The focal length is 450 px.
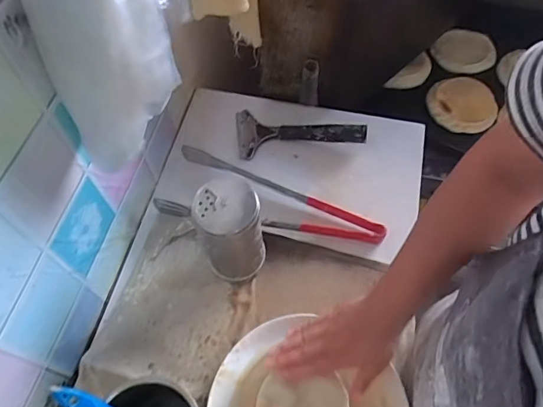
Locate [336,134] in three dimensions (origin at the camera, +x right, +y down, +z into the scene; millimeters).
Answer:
(103, -110, 722)

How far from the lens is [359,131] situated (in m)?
0.71

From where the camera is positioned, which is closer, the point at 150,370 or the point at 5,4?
the point at 5,4

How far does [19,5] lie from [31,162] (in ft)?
0.45

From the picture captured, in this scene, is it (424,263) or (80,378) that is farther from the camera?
(80,378)

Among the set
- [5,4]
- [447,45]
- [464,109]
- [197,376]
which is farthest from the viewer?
[447,45]

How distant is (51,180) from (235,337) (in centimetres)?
29.6

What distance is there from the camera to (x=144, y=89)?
1.345ft

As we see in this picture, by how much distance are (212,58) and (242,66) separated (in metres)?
0.06

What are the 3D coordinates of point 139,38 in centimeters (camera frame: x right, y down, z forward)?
(-10.8, -13.6, 37.0)

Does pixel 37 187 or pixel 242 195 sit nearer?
pixel 37 187

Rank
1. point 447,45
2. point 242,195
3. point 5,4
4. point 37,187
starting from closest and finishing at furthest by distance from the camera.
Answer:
point 5,4 → point 37,187 → point 242,195 → point 447,45

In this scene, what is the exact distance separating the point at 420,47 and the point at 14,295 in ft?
3.27

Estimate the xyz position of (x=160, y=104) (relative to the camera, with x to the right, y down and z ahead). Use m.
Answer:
(-0.107, -0.095, 0.433)

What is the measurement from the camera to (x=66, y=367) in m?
0.55

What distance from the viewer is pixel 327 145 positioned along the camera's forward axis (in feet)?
2.45

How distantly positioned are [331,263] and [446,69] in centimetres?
57.7

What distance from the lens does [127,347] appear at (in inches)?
23.15

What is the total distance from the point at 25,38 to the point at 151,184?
0.34m

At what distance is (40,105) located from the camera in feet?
1.38

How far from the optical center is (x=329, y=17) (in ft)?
2.12

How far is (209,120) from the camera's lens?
31.47 inches

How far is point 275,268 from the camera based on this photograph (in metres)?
0.64
